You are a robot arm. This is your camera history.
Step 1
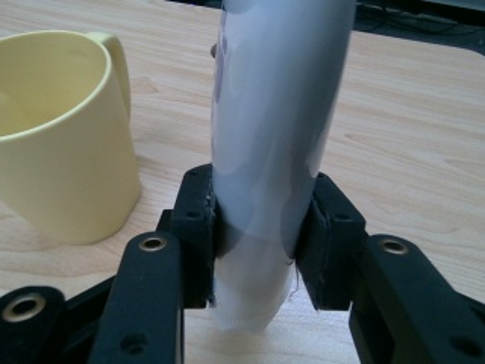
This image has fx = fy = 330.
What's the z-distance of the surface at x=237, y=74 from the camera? Somewhere near 63 millimetres.
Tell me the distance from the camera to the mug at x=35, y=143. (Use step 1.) About 131 millimetres.
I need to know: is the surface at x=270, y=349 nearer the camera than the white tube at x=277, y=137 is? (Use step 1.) no
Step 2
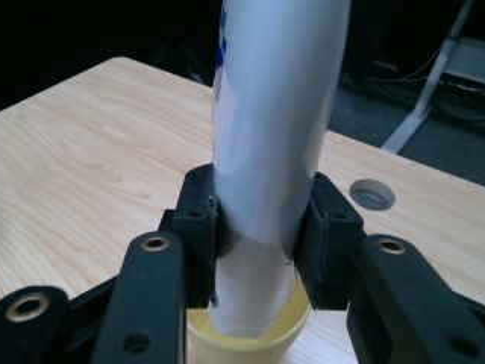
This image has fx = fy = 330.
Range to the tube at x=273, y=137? 68 millimetres or so.
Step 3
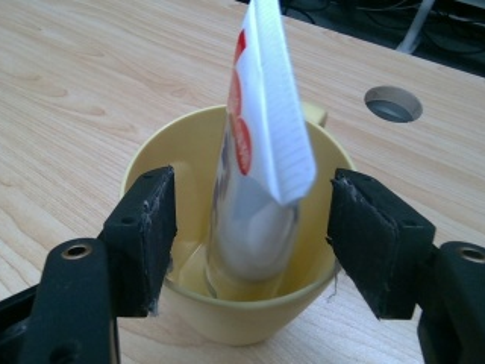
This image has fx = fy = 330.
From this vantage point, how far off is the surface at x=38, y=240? Roughly 210 millimetres.
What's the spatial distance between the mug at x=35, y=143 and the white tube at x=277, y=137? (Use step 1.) Best guess: 113 millimetres.
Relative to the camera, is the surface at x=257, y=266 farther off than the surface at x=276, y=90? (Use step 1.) yes
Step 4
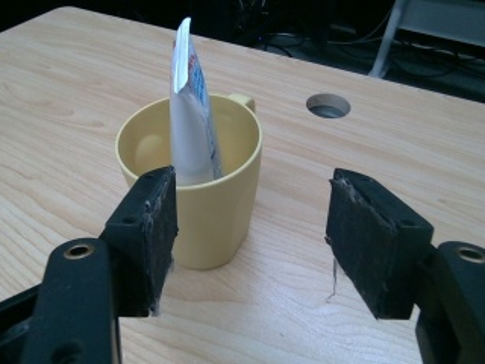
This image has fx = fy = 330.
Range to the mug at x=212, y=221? Roughly 192 millimetres.
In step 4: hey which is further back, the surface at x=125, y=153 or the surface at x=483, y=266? The surface at x=125, y=153 is farther.
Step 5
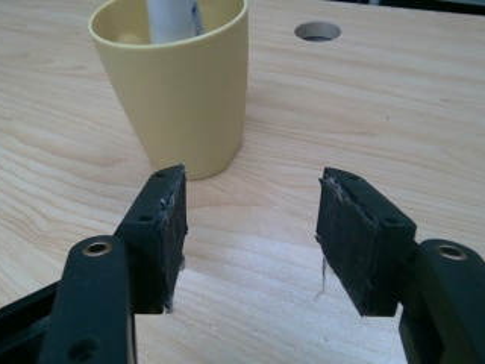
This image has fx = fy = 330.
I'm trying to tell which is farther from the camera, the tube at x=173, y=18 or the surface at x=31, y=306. That's the tube at x=173, y=18.
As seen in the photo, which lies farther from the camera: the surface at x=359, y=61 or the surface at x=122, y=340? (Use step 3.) The surface at x=359, y=61 lies farther out.
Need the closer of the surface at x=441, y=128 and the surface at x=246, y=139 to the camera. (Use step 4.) It's the surface at x=246, y=139.
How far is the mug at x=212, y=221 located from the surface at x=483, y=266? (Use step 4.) About 142 millimetres, straight-line.
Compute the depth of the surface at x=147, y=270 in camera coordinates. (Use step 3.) Approximately 74 millimetres.
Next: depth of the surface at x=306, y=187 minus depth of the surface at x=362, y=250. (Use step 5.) The surface at x=306, y=187 sits 139 millimetres further back.
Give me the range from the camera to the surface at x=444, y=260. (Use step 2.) Close to 322 millimetres.
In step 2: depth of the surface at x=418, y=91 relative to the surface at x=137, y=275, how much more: It's 1652 millimetres deeper.
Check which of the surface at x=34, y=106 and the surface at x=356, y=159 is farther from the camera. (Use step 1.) The surface at x=356, y=159.
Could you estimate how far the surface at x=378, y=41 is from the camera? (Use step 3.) Roughly 1496 millimetres.
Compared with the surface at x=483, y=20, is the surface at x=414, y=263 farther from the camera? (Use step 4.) no
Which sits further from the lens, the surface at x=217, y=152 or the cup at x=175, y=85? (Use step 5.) The surface at x=217, y=152 is the more distant one.
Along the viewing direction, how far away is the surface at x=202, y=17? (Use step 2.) 1455 millimetres or so.
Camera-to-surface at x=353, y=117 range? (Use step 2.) That's 1571 millimetres.
